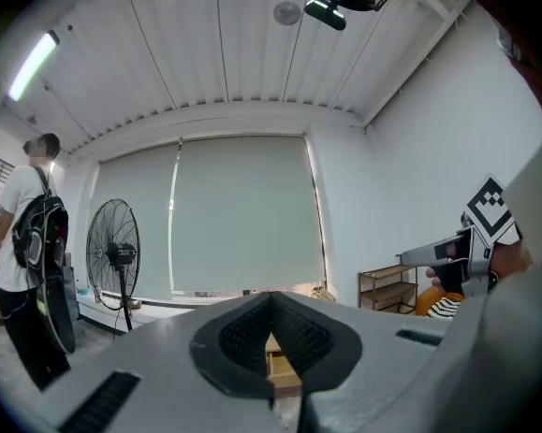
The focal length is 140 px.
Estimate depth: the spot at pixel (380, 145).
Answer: approximately 1.73 m
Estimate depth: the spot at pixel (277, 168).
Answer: approximately 1.77 m
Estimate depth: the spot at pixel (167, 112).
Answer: approximately 1.51 m
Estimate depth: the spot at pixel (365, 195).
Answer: approximately 1.61 m
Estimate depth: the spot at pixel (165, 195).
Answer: approximately 1.50 m
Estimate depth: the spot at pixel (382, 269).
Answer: approximately 1.31 m
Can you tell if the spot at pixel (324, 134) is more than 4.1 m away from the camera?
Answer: no
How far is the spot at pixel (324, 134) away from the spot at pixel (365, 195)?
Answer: approximately 1.01 m
